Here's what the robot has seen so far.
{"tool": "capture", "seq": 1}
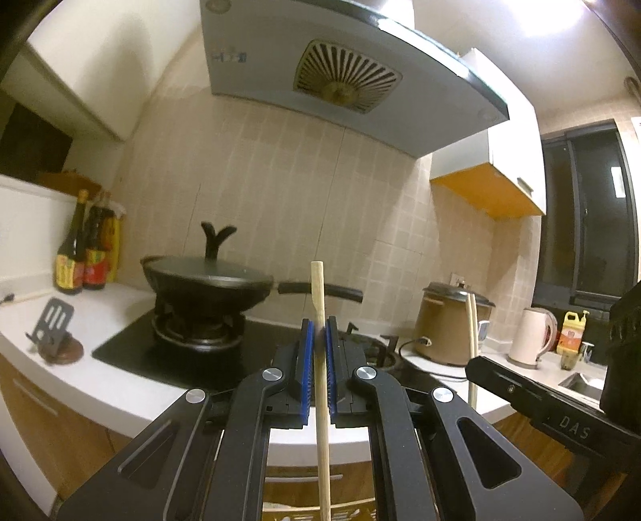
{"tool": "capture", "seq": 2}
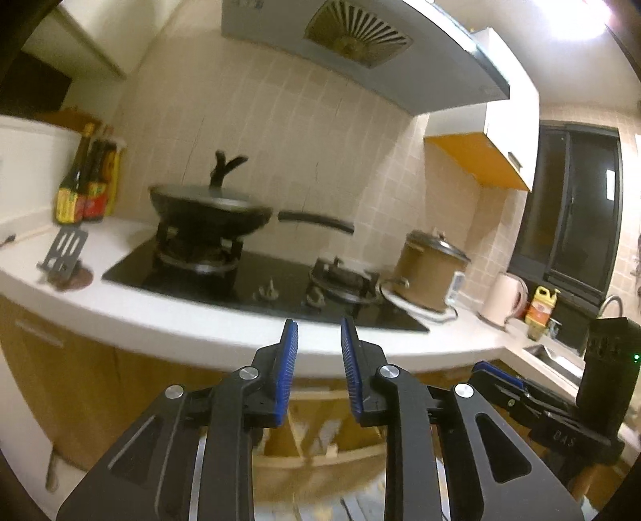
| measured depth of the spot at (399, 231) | 1062 millimeters |
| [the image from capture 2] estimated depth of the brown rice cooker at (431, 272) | 768 millimeters |
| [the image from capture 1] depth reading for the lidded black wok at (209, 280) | 387 millimeters |
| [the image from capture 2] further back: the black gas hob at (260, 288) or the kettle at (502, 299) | the kettle |
